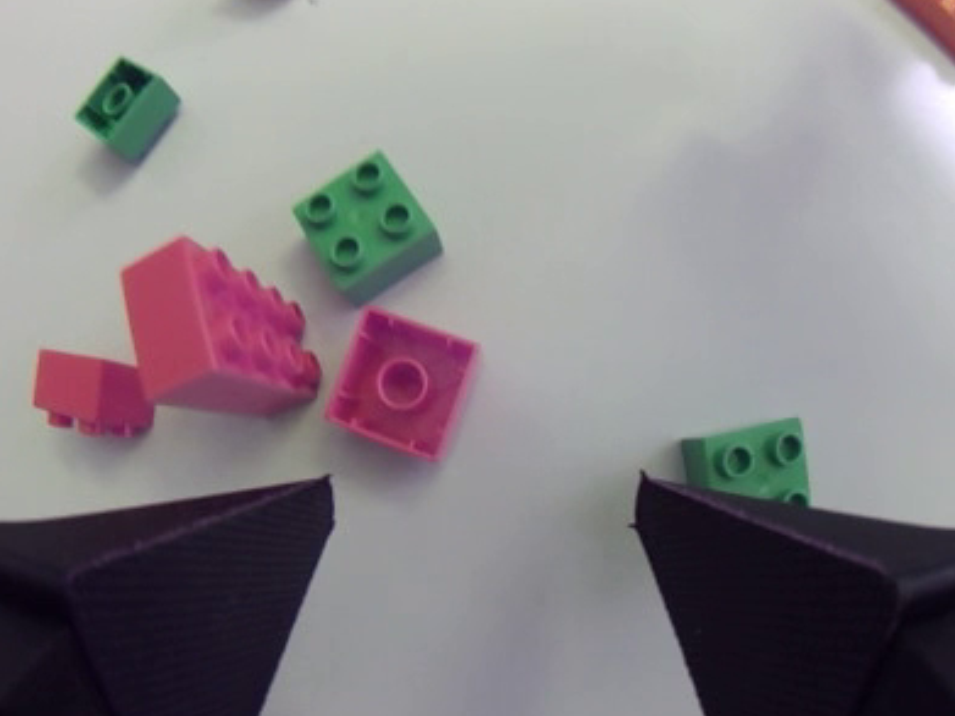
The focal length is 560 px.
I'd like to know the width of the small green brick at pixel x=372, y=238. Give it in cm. The small green brick at pixel x=372, y=238 measures 3.0 cm across.
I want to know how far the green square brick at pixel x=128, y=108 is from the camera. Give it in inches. The camera is separated from the green square brick at pixel x=128, y=108 by 6.4 in.
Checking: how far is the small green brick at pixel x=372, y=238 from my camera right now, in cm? In camera coordinates, the small green brick at pixel x=372, y=238 has a depth of 14.8 cm.
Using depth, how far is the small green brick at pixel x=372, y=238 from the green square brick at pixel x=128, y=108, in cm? Measured point to point, the small green brick at pixel x=372, y=238 and the green square brick at pixel x=128, y=108 are 11.9 cm apart.
